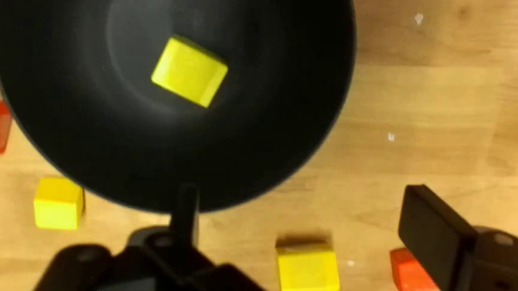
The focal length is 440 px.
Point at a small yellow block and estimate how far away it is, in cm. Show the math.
Pixel: (58, 204)
Edges: (34, 203), (83, 203)
Size in the image = 83 − 34 = 49 px
Actual size ≈ 3.1 cm
Distance from the camera = focal length × actual size ÷ size in the image = 440 × 3.1 ÷ 49 = 27.8 cm
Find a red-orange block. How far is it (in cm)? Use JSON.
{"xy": [413, 281], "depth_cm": 32.8}
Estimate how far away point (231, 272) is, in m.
0.096
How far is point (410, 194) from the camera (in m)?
0.156
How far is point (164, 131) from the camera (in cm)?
28.1
